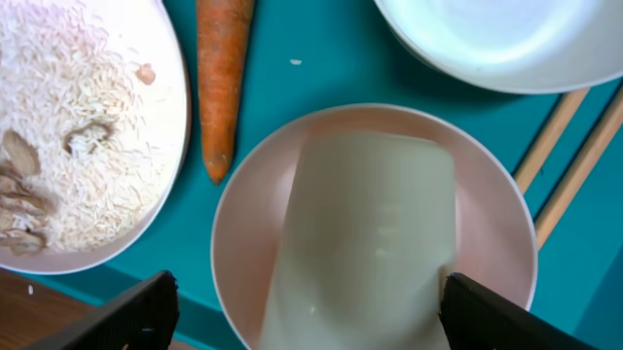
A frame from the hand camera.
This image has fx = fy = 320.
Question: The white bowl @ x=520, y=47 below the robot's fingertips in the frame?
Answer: no

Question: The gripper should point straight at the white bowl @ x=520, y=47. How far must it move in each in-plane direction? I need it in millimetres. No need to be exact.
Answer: 96 mm right and 64 mm up

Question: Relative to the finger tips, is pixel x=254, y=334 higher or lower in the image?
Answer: lower

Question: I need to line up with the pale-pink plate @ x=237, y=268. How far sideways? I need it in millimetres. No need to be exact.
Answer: 30 mm left

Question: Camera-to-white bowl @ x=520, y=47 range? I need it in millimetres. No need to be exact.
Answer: 142 mm

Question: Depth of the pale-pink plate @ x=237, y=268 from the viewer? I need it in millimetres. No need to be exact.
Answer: 131 mm

